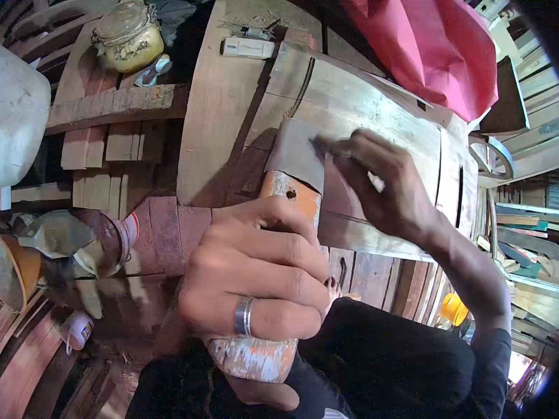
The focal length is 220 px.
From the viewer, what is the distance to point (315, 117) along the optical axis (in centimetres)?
25.5

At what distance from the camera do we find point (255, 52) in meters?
0.246

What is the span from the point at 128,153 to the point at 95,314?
48.92 inches

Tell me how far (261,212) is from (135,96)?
301 millimetres

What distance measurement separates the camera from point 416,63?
0.228 meters

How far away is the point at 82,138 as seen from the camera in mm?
266

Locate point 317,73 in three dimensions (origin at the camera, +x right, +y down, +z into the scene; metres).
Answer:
(0.058, -0.188, 0.251)

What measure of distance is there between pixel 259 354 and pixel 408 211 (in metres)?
0.168

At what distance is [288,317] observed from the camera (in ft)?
0.297

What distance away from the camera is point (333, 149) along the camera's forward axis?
0.651ft

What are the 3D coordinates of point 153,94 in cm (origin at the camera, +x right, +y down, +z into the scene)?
(-18.7, -18.0, 25.3)

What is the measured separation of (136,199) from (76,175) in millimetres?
171

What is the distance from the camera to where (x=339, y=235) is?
294 millimetres

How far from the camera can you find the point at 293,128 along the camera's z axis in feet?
0.725

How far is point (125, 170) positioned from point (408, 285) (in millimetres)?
1535

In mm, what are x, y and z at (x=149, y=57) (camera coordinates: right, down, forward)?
(-223, -280, 260)

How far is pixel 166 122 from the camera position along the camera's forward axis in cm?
37.1
